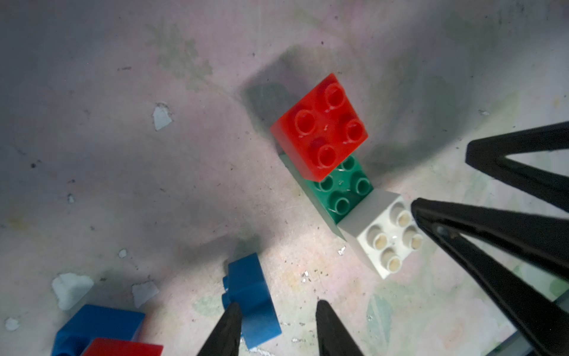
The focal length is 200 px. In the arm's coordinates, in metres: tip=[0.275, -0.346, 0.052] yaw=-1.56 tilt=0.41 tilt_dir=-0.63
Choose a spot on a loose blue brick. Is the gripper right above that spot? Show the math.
Loose blue brick: at (250, 299)
Where the gripper would land: (275, 295)
Gap right in the image ≈ -0.013 m
Gap up in the image ≈ 0.000 m
Image right, in the arm's axes = (cos(yaw), sin(yaw)) = (cos(-1.56), sin(-1.56)) = (0.011, -1.000)
Image up, in the arm's axes = (-sin(yaw), cos(yaw)) = (1.000, 0.011)
Move = gap right × image right + gap up × image up = -0.013 × (0.011, -1.000) + 0.000 × (1.000, 0.011) = (0.000, 0.013) m
Goal = tip + move = (0.275, -0.346) + (0.000, 0.013) = (0.275, -0.333) m
Distance to move = √(0.000² + 0.013²) = 0.013 m
Lined up (within 0.02 m)? 0.013 < 0.02, so yes
